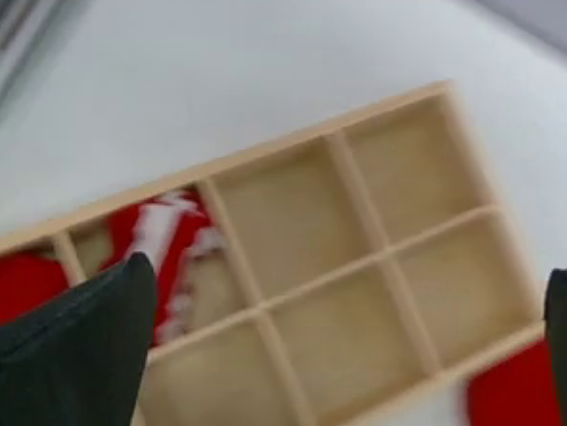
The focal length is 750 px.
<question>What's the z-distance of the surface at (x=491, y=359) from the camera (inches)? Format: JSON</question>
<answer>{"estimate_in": 16.2}</answer>
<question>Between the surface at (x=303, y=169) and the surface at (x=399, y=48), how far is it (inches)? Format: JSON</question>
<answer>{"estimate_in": 4.4}</answer>
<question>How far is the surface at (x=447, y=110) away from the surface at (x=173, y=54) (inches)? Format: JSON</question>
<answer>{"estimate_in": 6.6}</answer>
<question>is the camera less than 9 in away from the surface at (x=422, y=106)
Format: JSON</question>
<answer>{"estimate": false}</answer>
